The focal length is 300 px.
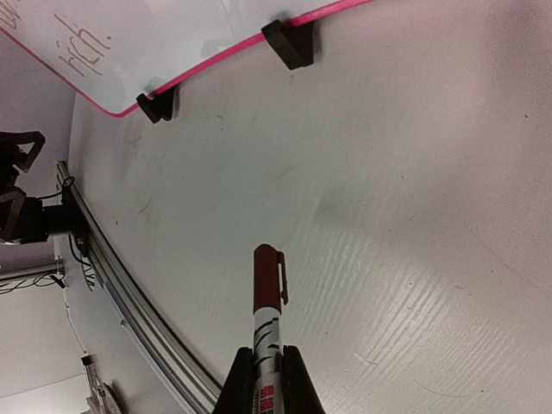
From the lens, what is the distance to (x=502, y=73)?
0.103 m

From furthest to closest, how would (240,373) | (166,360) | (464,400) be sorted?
(166,360) → (464,400) → (240,373)

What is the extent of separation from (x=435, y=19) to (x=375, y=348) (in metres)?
0.193

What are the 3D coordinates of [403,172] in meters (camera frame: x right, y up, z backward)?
(0.070, 0.018, -0.144)

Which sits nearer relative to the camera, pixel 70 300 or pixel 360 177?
pixel 360 177

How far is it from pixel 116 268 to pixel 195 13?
1.201 feet

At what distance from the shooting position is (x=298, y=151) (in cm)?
18.5

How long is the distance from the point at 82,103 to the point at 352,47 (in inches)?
22.80

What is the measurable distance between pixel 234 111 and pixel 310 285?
0.139 metres

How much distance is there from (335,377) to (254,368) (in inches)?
5.06

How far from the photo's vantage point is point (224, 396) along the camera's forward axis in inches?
2.62

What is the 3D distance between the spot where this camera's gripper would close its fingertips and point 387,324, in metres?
0.092

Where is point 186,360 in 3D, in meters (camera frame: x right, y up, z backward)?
(-0.093, -0.170, -0.293)

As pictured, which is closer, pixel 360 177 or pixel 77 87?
pixel 360 177

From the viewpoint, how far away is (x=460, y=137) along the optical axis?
12.2 centimetres

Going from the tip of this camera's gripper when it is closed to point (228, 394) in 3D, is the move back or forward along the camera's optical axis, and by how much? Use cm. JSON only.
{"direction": "back", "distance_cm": 2.7}

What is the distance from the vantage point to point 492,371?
11.4 cm

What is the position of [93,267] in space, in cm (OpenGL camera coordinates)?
(-32.4, -11.1, -47.4)

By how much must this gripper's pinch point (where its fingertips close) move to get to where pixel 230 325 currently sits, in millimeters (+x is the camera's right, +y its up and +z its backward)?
(-37, -53, -152)

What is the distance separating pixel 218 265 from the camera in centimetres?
24.8

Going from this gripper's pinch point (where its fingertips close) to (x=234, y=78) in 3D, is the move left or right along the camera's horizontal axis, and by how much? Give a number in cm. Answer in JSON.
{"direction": "left", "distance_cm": 3.0}

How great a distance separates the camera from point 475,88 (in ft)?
0.371

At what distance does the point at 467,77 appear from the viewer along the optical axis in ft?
0.377

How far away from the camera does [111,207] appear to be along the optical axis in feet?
1.336

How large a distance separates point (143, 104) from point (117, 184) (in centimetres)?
18.1

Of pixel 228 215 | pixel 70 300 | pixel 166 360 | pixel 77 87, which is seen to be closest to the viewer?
pixel 228 215

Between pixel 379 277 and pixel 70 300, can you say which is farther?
pixel 70 300
